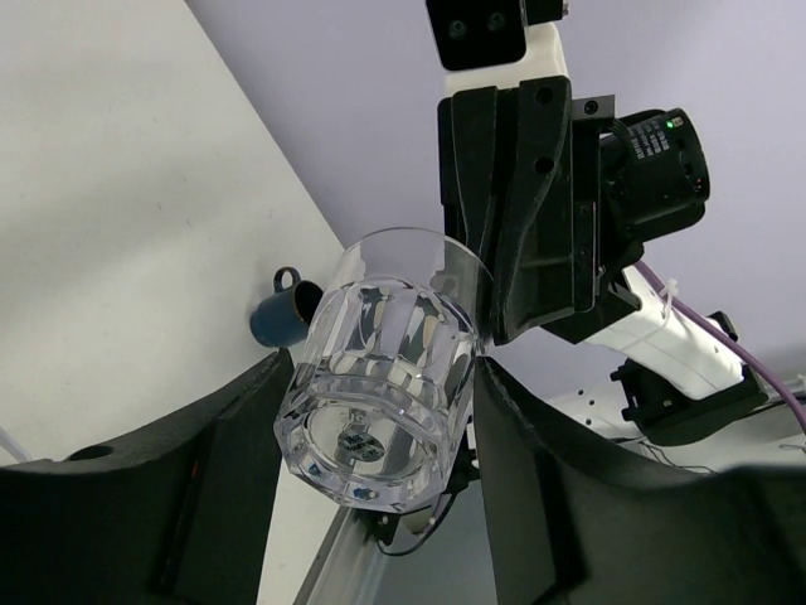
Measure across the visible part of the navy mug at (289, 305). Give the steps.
Real size ≈ 8.9 cm
Edge pixels: (267, 345), (305, 280)
Size in pixels = √((305 - 267)² + (345 - 280)²) = 75 px
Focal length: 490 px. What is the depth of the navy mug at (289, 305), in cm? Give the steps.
Distance = focal length × real size / size in pixels = 490 × 8.9 / 75 = 58.1 cm
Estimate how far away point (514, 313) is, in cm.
17.6
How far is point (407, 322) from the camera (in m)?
0.13
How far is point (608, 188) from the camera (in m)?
0.28
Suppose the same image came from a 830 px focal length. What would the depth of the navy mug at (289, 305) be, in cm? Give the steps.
Distance = focal length × real size / size in pixels = 830 × 8.9 / 75 = 98.5 cm
